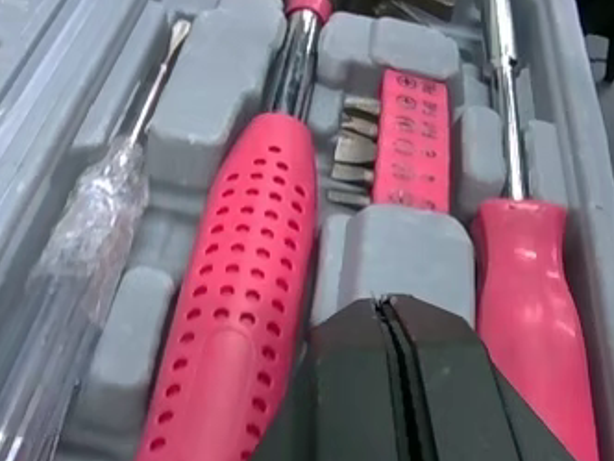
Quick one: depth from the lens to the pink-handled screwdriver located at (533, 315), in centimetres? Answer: ~13.2 cm.
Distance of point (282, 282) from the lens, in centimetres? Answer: ~12.9 cm.
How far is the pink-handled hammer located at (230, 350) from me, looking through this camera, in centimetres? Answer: ~11.8 cm.
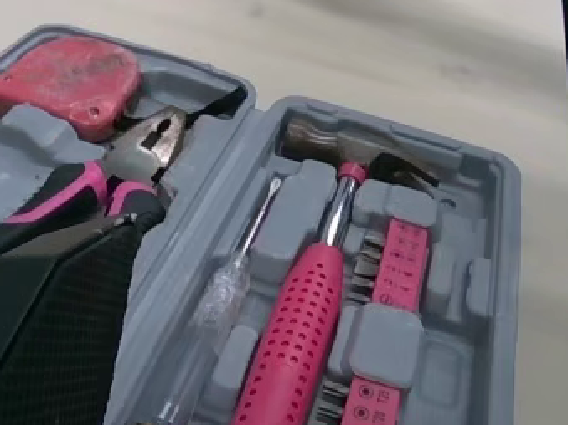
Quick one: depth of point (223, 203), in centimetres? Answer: ~26.2 cm.
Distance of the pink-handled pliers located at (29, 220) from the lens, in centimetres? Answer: ~23.9 cm.
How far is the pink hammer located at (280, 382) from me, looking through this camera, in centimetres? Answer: ~20.8 cm.
